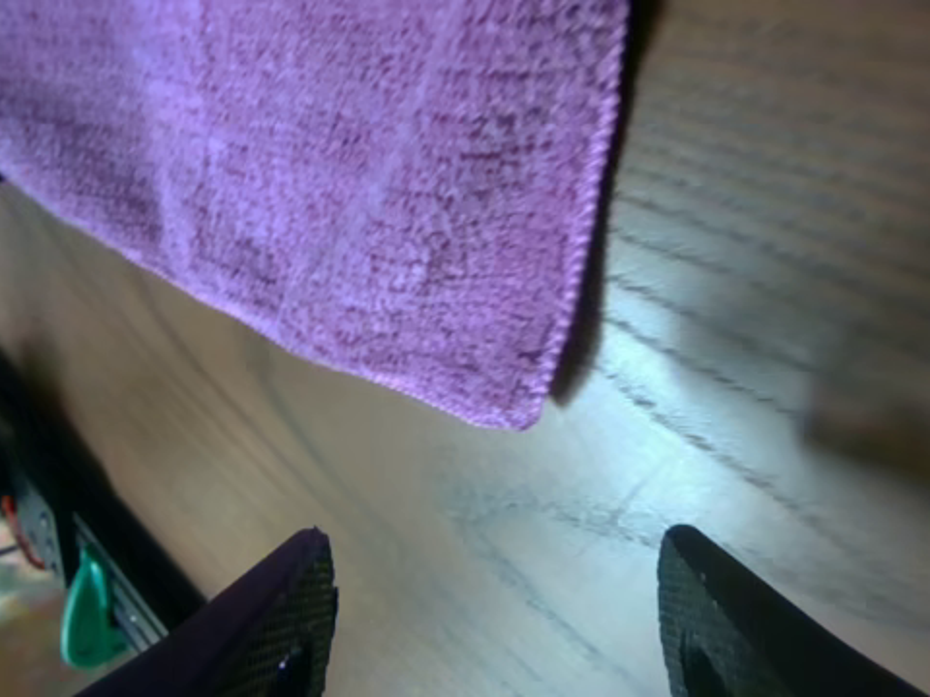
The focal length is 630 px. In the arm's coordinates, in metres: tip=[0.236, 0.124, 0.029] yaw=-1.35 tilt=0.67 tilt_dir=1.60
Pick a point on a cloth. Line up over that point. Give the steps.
Cloth: pixel (328, 155)
Where the gripper would land: (626, 460)
Offset right in the image ~ -0.084 m
Offset up in the image ~ 0.060 m
Image right, in the arm's axes = (cos(yaw), sin(yaw)) = (cos(-1.35), sin(-1.35)) = (0.219, -0.976)
Image up, in the arm's axes = (-sin(yaw), cos(yaw)) = (0.976, 0.219)
Move = offset right * image right + offset up * image up = -0.084 * (0.219, -0.976) + 0.060 * (0.976, 0.219) = (0.040, 0.095) m
Target = tip + move = (0.236, 0.124) + (0.040, 0.095) = (0.276, 0.219) m
Length of the move = sqrt(0.040**2 + 0.095**2) = 0.103 m
Lined up already (within 0.02 m)? 0.103 >= 0.02, so no
